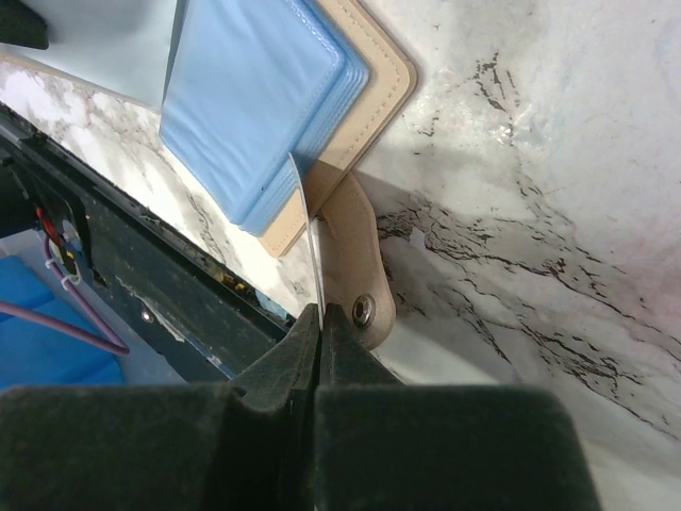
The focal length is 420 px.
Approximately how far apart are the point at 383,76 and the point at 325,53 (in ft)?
0.057

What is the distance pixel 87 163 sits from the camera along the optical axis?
0.937 feet

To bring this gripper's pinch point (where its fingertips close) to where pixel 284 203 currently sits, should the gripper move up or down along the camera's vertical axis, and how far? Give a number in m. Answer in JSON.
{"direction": "up", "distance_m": 0.040}

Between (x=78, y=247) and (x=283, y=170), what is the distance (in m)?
0.293

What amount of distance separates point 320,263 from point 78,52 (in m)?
0.124

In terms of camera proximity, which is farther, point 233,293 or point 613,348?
point 233,293

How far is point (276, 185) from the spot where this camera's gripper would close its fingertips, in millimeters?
50

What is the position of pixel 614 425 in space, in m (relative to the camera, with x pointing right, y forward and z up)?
(0.077, 0.117, -0.048)

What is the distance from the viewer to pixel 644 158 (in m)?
0.087

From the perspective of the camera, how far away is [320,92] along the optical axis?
0.121 metres

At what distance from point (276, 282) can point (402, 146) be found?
0.100 metres

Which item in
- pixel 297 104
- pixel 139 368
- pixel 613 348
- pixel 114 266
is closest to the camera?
pixel 613 348

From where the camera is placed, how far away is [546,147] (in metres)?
0.098

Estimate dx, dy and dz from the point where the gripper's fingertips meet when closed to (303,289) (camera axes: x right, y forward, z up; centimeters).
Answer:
(-1.1, 3.6, 0.6)

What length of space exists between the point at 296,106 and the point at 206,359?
214mm

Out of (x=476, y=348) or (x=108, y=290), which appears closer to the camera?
(x=476, y=348)

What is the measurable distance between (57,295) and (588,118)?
597 mm

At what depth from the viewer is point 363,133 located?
0.127 meters

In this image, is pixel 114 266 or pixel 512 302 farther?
pixel 114 266

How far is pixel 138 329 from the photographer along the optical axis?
36.1 centimetres

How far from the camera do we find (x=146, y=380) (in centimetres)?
42.5

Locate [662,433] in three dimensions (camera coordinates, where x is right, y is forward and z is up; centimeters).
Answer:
(8.5, 10.9, -4.7)

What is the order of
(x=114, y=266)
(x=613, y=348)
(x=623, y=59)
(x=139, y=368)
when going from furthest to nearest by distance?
(x=139, y=368), (x=114, y=266), (x=613, y=348), (x=623, y=59)

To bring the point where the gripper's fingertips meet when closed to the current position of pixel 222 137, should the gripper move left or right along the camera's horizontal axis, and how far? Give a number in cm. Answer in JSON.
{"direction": "left", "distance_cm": 3.9}

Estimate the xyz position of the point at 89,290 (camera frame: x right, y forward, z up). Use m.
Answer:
(-0.257, 0.420, -0.033)

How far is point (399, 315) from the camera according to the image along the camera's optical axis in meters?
0.154

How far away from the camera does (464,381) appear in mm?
148
